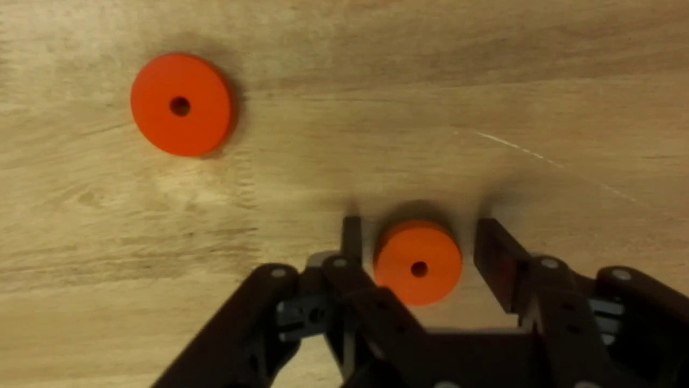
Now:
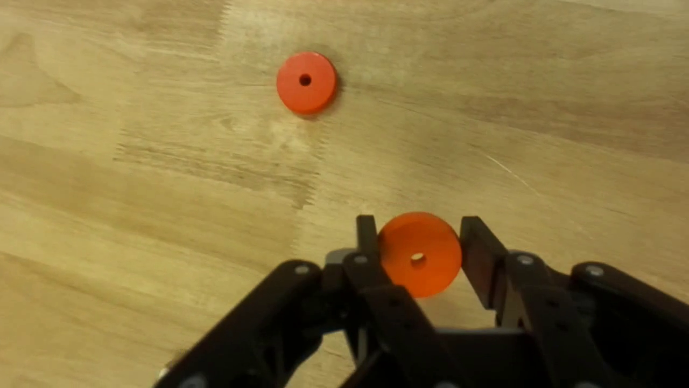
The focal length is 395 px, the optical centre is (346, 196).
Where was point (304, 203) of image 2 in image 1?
hidden
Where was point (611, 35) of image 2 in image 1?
out of view
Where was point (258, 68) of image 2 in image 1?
[97, 101]
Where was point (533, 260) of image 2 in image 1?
on the gripper
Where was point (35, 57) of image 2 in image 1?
out of view
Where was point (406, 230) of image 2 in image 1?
moved
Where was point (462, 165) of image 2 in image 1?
[450, 157]
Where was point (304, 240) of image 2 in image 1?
hidden
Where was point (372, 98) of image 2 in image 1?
[293, 98]
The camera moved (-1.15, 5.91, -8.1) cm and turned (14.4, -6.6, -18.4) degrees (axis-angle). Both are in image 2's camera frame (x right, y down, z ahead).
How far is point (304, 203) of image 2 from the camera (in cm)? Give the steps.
In image 1: hidden, so can't triangulate
Estimated depth ≈ 24.5 cm
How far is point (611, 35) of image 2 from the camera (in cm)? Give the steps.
In image 1: out of view, so can't triangulate
Estimated depth ≈ 22.5 cm
